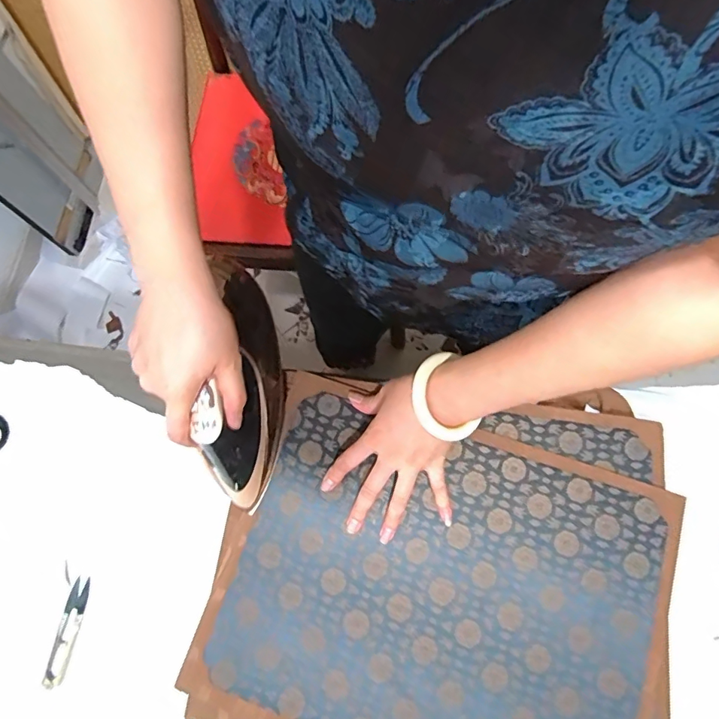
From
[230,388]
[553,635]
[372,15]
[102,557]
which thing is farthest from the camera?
[102,557]

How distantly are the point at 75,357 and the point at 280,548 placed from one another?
0.350 metres

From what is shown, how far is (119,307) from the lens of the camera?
4.698ft

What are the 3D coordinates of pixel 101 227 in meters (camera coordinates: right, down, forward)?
(-0.804, -0.411, 1.512)

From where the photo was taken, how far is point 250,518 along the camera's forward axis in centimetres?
49.8

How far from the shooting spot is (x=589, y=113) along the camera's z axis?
169 millimetres

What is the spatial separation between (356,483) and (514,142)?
38.2cm

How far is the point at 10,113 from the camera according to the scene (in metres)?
1.268

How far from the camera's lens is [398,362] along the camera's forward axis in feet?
4.483

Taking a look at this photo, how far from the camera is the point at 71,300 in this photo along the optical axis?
56.62 inches

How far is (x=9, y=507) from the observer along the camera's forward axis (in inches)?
21.62

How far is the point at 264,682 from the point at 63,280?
1.398 meters

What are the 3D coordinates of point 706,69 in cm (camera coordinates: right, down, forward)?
(10.3, -8.6, 14.4)

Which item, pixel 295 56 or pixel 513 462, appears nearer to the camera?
pixel 295 56

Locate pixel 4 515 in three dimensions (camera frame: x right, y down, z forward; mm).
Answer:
(-401, 176, 549)

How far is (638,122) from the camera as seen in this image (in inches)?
6.50

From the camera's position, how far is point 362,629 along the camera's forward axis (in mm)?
470

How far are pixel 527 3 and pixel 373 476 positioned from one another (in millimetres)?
396

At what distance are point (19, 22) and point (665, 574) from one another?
5.983 ft

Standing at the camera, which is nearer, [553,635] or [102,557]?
[553,635]

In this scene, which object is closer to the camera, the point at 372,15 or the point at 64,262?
the point at 372,15

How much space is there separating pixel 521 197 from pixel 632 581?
426mm

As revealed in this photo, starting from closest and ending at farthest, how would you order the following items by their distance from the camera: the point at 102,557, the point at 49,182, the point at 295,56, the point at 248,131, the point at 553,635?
the point at 295,56, the point at 553,635, the point at 102,557, the point at 248,131, the point at 49,182
